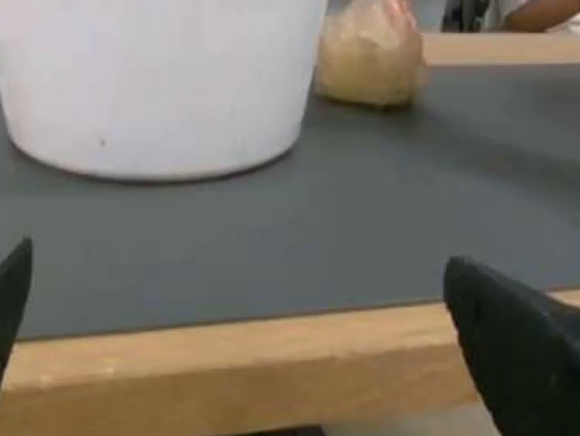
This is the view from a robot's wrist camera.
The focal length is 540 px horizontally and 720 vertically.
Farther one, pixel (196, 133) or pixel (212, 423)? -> pixel (196, 133)
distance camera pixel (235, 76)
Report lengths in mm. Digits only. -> 285
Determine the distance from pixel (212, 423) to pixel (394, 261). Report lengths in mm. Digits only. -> 109
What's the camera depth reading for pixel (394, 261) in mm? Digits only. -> 251
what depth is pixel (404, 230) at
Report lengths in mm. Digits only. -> 279
